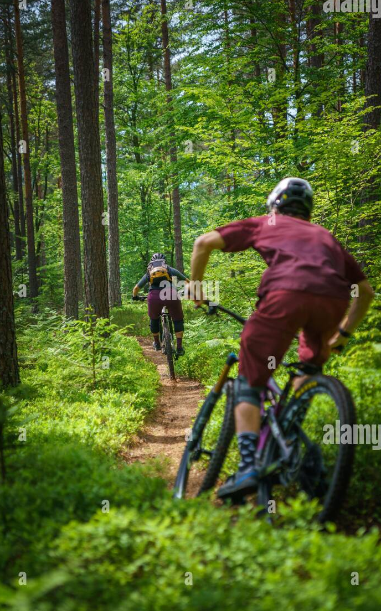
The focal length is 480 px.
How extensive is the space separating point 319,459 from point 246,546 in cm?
83

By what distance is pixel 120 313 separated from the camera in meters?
19.2

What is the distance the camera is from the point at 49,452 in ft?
15.6

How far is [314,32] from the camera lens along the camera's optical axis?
1356 centimetres

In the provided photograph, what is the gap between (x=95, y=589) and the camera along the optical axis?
8.06 feet

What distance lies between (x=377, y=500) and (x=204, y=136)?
8494mm

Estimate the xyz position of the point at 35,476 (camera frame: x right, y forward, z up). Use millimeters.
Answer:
(-1333, 4119, -1472)

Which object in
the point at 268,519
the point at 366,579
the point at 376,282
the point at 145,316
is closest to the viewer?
the point at 366,579

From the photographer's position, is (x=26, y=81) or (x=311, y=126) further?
(x=26, y=81)

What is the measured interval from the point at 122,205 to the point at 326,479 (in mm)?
23837

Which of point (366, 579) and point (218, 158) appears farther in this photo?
point (218, 158)

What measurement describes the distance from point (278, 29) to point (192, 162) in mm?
4051

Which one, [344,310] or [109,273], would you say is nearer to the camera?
[344,310]

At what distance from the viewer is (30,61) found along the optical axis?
26138mm

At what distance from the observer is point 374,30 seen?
460 inches

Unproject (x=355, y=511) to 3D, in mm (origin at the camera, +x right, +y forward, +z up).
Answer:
(1197, 3484, -1499)

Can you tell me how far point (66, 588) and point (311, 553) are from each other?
50.9 inches

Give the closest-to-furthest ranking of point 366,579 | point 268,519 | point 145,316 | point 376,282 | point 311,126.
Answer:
point 366,579 → point 268,519 → point 376,282 → point 311,126 → point 145,316

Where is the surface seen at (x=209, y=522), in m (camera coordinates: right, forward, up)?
(0.11, 2.88, -1.30)

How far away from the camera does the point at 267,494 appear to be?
3.34 m

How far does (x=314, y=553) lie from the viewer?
250cm

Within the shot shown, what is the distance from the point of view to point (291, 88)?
30.9 feet

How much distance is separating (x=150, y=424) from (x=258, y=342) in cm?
433
